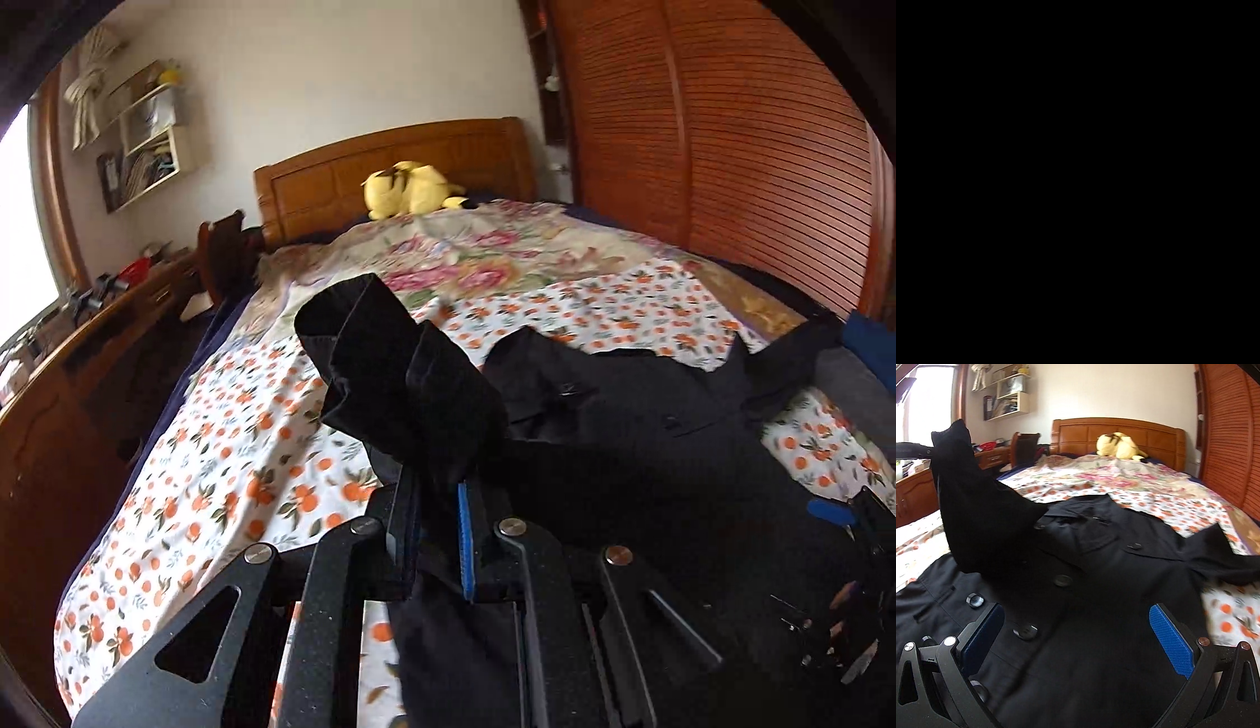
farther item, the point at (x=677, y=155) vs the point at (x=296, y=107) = point at (x=296, y=107)
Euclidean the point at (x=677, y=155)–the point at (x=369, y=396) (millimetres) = 1206
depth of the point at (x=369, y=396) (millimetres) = 91
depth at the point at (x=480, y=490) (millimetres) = 89
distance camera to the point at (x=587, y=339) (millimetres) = 532
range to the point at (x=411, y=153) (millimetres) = 1413
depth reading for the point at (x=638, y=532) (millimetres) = 249
